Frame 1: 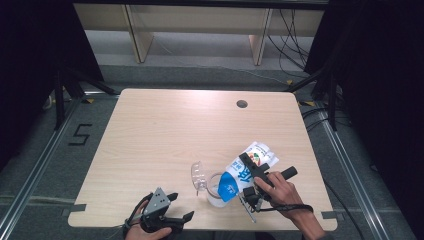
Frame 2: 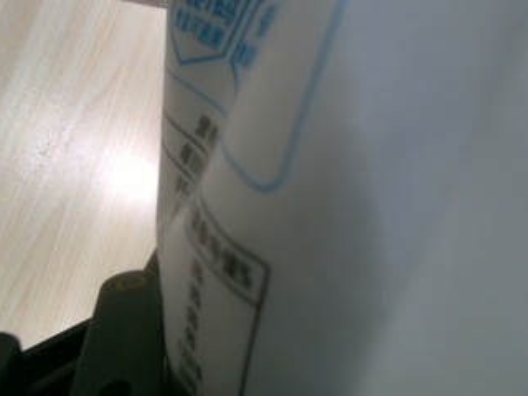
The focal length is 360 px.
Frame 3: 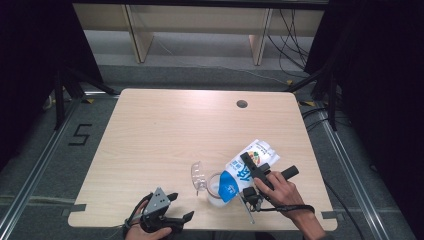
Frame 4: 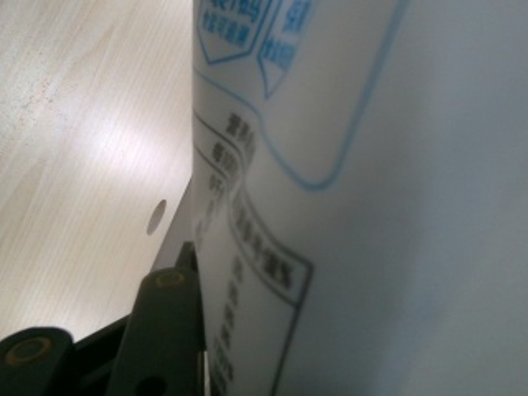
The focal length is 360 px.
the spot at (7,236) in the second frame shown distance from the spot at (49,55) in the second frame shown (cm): 9.0
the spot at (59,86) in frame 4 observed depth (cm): 18.6
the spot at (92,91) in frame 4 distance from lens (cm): 21.6
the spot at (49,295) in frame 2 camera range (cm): 23.0
